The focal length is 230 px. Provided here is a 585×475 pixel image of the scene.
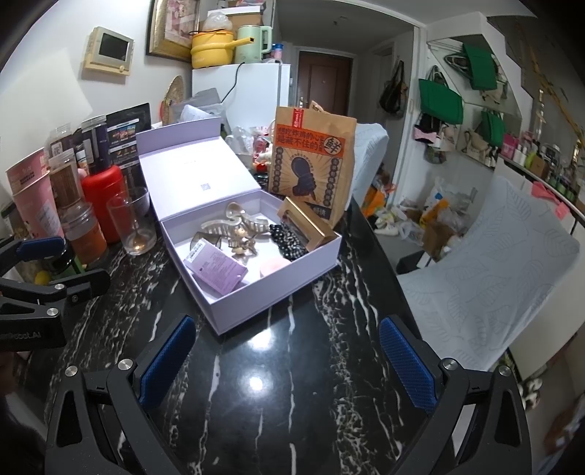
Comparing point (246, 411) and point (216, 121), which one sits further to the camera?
point (216, 121)

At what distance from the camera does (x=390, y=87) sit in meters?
1.644

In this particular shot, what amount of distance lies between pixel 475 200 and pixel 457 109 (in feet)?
2.752

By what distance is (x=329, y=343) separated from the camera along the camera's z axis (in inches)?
10.13

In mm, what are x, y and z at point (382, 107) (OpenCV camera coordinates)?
(947, -1422, 1779)

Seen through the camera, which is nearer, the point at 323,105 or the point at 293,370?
the point at 293,370

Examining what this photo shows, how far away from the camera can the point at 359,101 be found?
2798 millimetres

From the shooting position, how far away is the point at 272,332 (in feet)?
0.877

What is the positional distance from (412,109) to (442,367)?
209.6 centimetres

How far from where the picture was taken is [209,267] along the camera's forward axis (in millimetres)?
304

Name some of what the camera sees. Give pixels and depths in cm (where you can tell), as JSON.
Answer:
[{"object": "yellow pot", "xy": [212, 46]}, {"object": "light blue cover", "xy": [486, 267]}, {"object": "pale green kettle", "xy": [254, 46]}, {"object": "white fridge", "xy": [252, 88], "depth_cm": 90.1}]

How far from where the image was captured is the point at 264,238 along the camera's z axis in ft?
1.371

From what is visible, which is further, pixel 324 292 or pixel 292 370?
pixel 324 292

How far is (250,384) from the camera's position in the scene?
210mm

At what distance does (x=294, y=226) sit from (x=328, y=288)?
4.23 inches

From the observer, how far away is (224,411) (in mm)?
181

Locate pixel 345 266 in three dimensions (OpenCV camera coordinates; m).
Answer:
(0.097, 0.029, 0.375)

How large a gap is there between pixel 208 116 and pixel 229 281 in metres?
0.569
